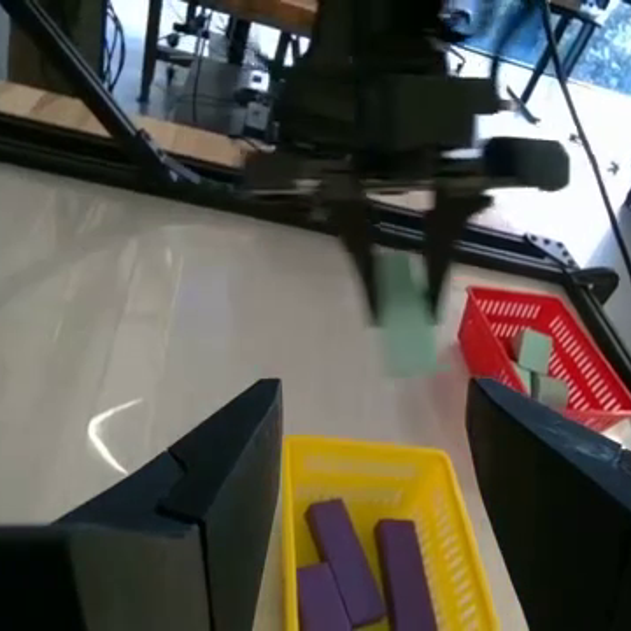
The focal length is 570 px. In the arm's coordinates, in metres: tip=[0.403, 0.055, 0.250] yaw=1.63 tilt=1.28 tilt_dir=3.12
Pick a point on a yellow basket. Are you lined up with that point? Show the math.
Yellow basket: at (365, 509)
Where the gripper would land if it went straight down: below the picture
Gap right in the picture ≈ 0.077 m
Gap up in the picture ≈ 0.145 m
Picture right, in the arm's axes = (cos(yaw), sin(yaw)) = (cos(1.63), sin(1.63)) = (-0.059, 0.998)
Picture up, in the arm's axes = (-sin(yaw), cos(yaw)) = (-0.998, -0.059)
Move = gap right · picture right + gap up · picture up = 0.077 · (-0.059, 0.998) + 0.145 · (-0.998, -0.059) = (-0.149, 0.068) m
Goal = tip + move = (0.403, 0.055) + (-0.149, 0.068) = (0.254, 0.123) m
Distance to move = √((-0.149)² + 0.068²) = 0.164 m
Lined up (within 0.02 m)? 0.164 ≥ 0.02, so no
